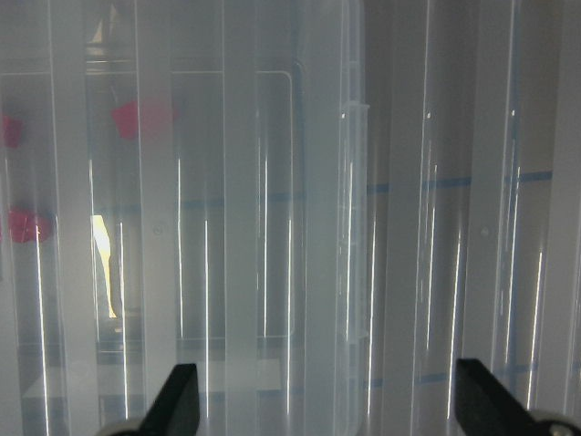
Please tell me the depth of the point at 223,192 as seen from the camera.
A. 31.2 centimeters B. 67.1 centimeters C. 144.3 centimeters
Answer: A
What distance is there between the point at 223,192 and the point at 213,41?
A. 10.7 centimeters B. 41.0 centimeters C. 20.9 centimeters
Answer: A
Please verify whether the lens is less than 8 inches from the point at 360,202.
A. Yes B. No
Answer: B
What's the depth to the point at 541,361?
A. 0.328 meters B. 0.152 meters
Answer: A
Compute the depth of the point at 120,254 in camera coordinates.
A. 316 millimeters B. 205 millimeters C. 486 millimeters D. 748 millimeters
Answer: A
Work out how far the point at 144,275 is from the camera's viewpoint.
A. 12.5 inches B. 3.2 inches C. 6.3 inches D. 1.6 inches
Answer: A
